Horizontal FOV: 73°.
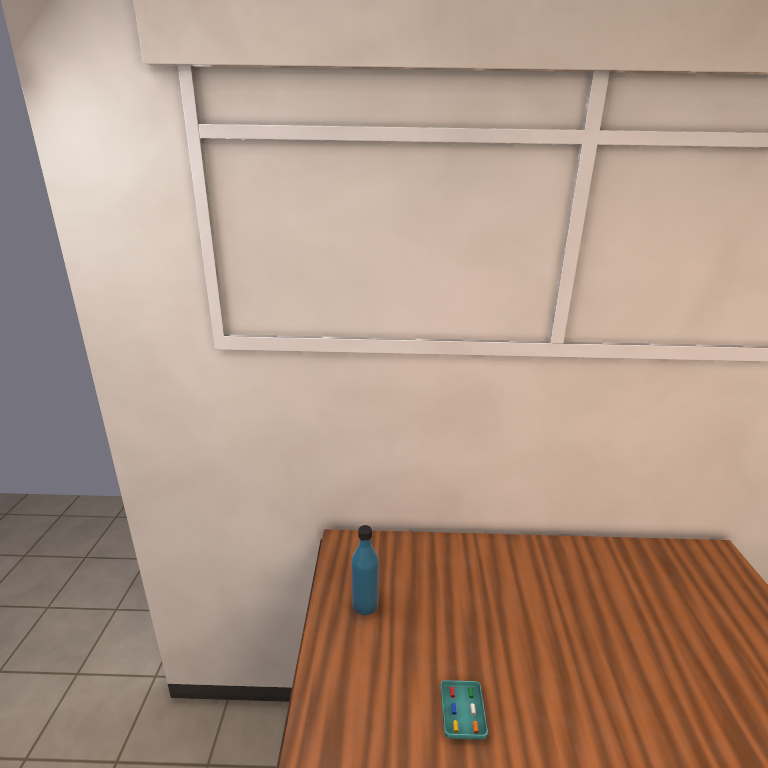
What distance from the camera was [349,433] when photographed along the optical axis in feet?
5.031

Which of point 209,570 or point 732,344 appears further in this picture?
point 209,570

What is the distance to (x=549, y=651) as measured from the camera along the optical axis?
126.9 cm

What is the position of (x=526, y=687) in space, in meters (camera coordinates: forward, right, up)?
(1.183, 0.328, -0.698)

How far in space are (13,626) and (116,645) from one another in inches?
20.60

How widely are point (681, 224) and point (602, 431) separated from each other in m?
0.593

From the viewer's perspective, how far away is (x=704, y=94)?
114.7 centimetres

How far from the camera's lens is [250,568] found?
176.6cm

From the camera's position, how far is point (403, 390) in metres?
1.470

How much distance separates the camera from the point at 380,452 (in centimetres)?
155.9

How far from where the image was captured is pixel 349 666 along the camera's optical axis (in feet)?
4.016

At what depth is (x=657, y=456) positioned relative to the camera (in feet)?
5.063

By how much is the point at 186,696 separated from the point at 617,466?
1.870 m

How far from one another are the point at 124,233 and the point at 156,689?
72.10 inches

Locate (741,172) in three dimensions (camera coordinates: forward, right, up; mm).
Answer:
(1212, 842, 498)

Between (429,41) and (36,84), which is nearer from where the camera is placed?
(429,41)

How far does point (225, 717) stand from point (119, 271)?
5.650 ft

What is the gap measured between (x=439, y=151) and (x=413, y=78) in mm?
162

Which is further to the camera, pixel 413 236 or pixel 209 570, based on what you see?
pixel 209 570

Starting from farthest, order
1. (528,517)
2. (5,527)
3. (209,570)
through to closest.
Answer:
(5,527), (209,570), (528,517)

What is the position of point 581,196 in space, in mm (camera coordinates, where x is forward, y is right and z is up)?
(1228, 471, 448)

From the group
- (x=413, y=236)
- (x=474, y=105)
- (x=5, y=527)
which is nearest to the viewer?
(x=474, y=105)

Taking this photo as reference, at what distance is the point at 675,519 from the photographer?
1639 millimetres
